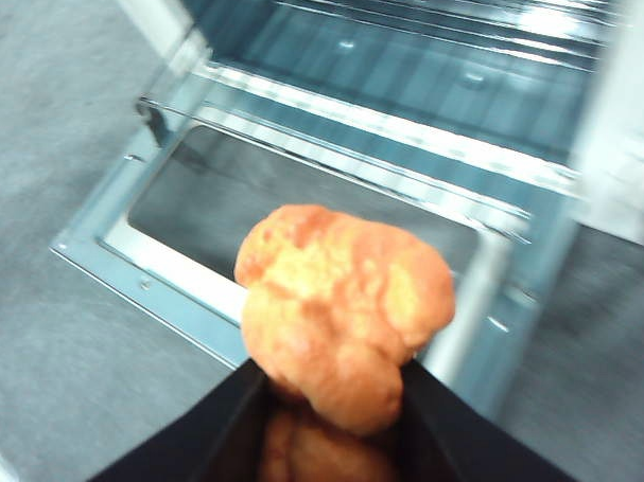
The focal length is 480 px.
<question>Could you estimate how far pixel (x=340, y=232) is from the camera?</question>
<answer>Its depth is about 10.3cm.</answer>
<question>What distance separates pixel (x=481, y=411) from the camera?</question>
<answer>That's 25.5cm.</answer>
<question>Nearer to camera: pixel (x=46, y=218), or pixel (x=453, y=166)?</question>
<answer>That's pixel (x=453, y=166).</answer>
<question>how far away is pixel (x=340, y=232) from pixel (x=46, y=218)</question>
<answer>Around 37.7cm, point to point.</answer>
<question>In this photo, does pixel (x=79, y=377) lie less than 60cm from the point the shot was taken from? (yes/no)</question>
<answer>yes</answer>
